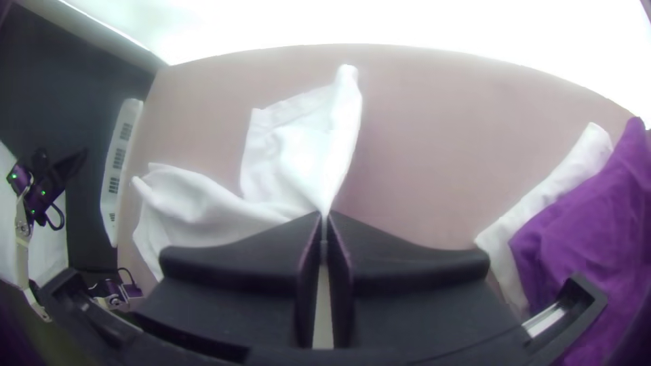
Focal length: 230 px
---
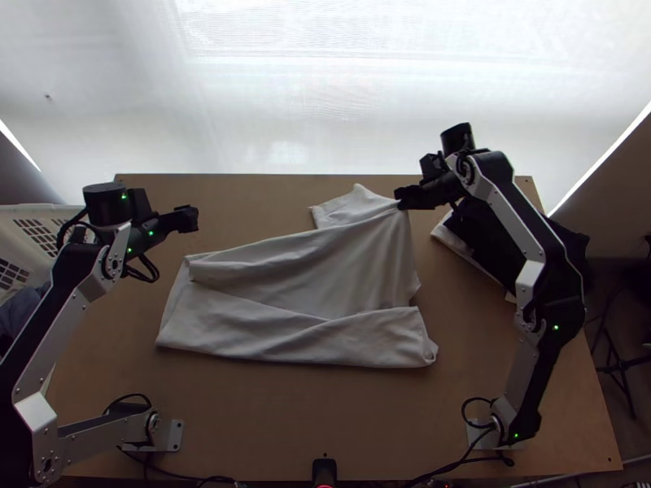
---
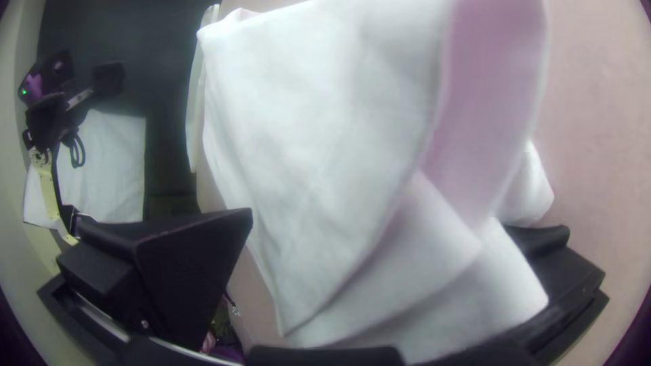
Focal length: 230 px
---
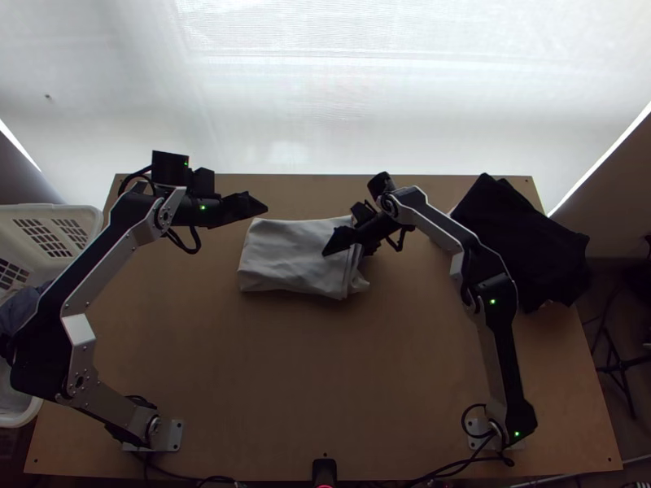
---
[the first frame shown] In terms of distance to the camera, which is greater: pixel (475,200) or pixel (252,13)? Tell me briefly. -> Seen from the camera, of pixel (475,200) and pixel (252,13) the further one is pixel (252,13).
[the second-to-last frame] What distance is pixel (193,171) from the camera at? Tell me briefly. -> Measured from the camera, pixel (193,171) is 687 mm away.
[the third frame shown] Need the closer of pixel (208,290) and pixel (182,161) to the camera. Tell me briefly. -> Measured from the camera, the closer of pixel (208,290) and pixel (182,161) is pixel (208,290).
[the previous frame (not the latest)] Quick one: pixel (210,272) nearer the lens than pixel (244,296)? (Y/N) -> Y
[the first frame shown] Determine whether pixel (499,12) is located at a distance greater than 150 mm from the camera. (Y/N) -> Y
